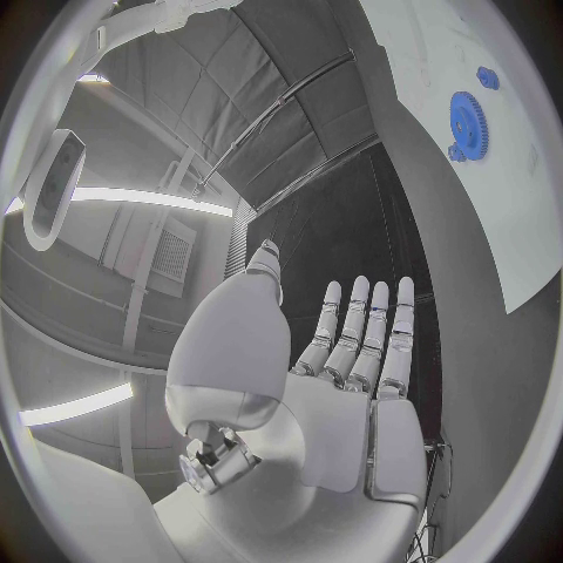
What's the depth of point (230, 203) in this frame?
8.0 feet or so.
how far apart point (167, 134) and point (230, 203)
Around 5.2 feet.
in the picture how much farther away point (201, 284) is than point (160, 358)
2.0 feet behind.
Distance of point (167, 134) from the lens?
Roughly 6.0 feet from the viewpoint.
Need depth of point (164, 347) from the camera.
5.4 feet from the camera.
